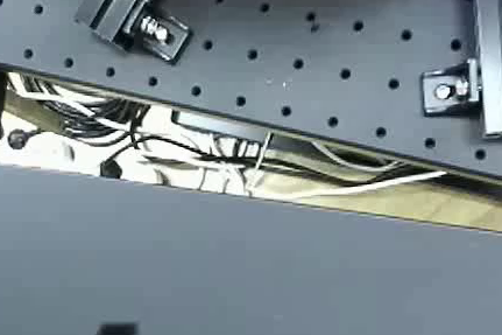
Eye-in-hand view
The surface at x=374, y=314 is 0.0cm above the table.
